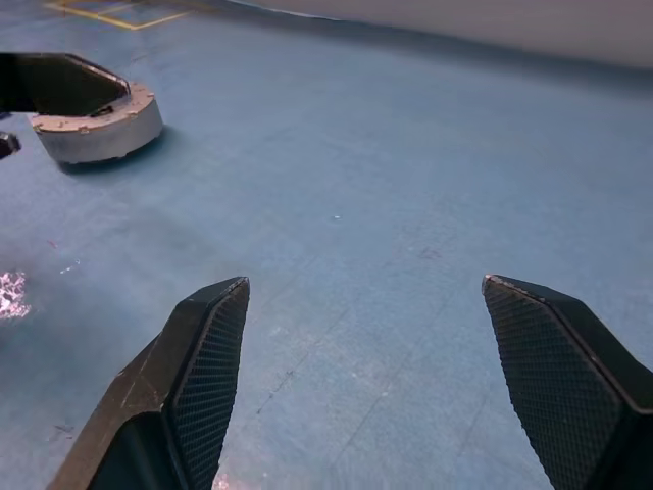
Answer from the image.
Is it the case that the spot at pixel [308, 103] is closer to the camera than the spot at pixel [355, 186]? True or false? false
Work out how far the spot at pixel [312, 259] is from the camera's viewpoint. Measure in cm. 24.6
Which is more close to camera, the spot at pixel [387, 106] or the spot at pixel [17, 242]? spot at pixel [17, 242]
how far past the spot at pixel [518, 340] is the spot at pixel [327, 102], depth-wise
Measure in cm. 33.6
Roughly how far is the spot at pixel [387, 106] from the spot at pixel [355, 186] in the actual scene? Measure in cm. 14.5
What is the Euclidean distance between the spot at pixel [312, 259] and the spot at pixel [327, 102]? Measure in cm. 23.9
